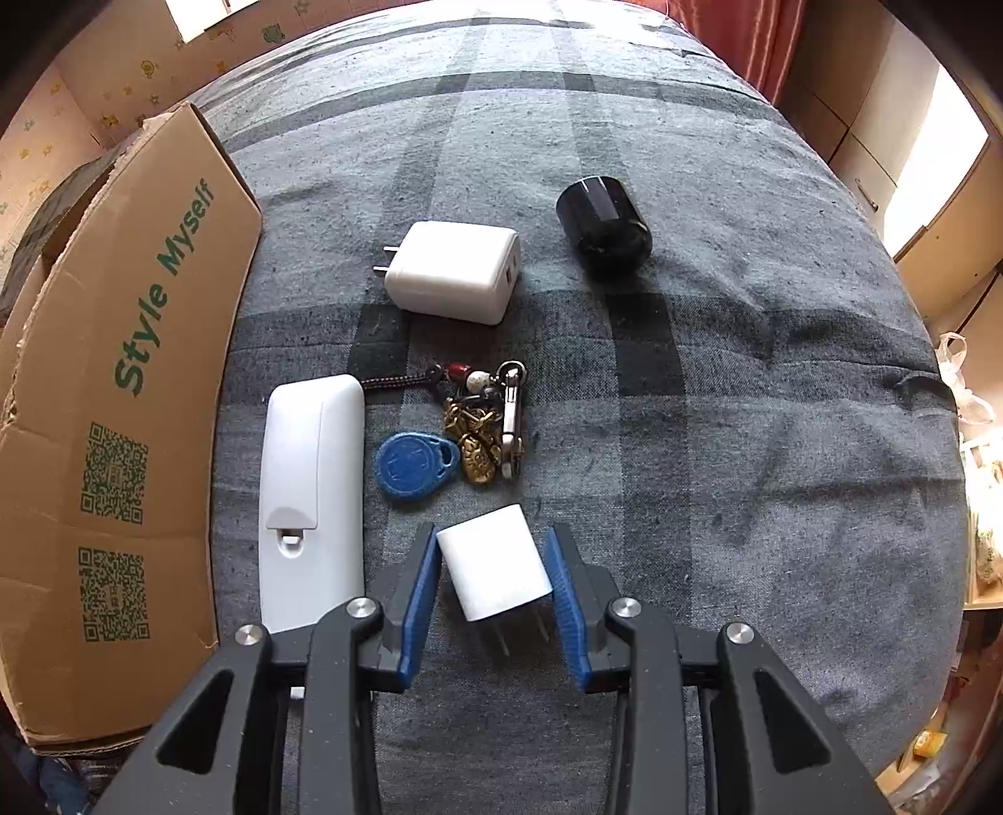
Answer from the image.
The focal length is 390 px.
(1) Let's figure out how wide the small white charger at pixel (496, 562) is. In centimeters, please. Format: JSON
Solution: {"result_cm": 2.6}
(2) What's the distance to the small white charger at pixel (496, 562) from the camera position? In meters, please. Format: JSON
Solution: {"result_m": 0.106}
